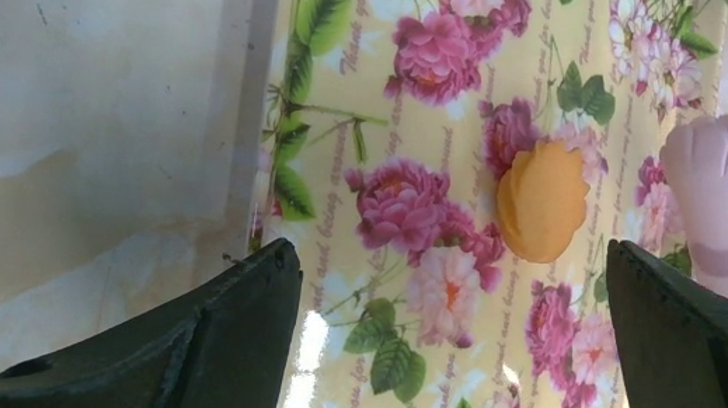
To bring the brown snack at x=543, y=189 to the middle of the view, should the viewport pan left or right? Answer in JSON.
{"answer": "right"}
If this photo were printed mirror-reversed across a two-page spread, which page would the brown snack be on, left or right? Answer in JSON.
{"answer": "left"}
